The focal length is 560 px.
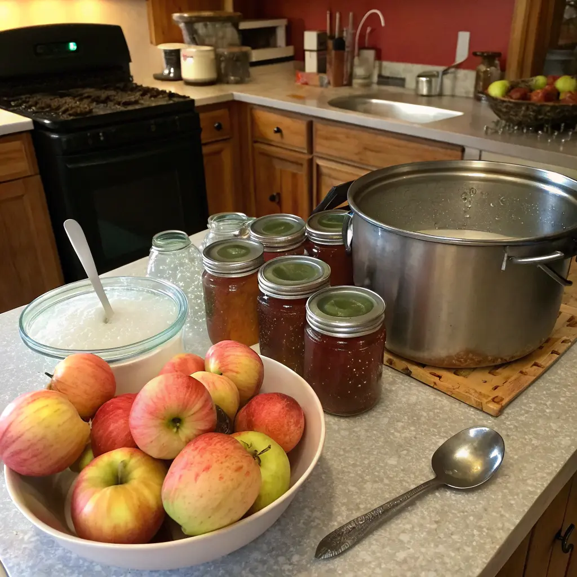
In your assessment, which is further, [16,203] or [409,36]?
[409,36]

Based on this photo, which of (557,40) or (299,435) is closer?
(299,435)

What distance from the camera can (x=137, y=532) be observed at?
1.56ft

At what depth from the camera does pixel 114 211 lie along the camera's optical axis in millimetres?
2330

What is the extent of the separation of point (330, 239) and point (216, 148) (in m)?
1.92

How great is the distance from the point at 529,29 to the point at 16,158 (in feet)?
6.53

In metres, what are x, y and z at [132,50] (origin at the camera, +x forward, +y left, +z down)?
(2.90, 0.81, -1.23)

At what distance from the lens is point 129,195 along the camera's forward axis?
2.36 meters

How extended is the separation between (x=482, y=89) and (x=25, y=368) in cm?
210

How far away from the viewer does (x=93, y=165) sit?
218cm

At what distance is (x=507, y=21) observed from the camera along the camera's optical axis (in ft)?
7.43

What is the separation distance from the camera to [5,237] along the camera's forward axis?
2.16 meters

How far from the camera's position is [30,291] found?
229 centimetres

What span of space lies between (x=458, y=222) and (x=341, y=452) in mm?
514

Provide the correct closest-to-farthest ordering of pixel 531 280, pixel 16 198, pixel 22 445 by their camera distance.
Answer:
pixel 22 445
pixel 531 280
pixel 16 198

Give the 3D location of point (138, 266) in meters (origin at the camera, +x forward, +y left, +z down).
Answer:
(1.10, 0.30, -0.04)

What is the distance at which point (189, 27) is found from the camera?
2785 millimetres

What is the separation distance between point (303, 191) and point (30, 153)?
44.3 inches

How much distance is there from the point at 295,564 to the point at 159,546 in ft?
0.46

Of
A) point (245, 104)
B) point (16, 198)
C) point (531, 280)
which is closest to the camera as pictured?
point (531, 280)

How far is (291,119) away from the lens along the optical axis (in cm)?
240

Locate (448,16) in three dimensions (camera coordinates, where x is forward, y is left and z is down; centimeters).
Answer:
(244, -70, -119)
